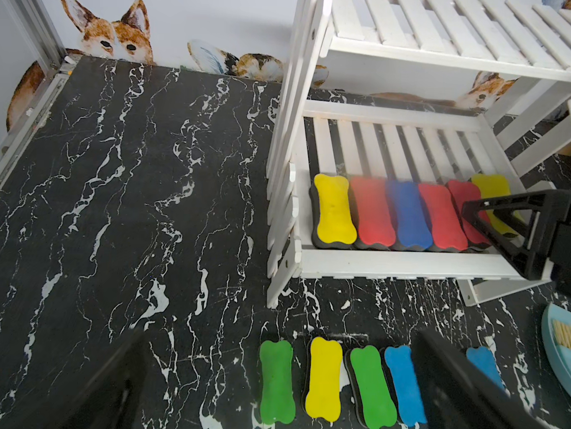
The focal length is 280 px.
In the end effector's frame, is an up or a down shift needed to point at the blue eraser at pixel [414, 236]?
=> Move the gripper down.
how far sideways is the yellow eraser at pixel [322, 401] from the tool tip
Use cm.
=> I'd say 4.3 cm right.
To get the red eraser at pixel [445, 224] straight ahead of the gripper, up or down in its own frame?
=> Move down.
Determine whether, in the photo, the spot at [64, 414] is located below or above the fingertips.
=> The spot at [64, 414] appears below the fingertips in the photo.
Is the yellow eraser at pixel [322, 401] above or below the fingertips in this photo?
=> In the photo, the yellow eraser at pixel [322, 401] is below the fingertips.
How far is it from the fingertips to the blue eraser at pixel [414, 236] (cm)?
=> My estimate: 21.3 cm.
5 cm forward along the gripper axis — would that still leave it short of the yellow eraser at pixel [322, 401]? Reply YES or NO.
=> YES
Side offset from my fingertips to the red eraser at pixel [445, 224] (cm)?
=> Roughly 16.2 cm right.
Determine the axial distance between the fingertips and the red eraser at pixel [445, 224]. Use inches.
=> 6.7 in in the pointing direction.
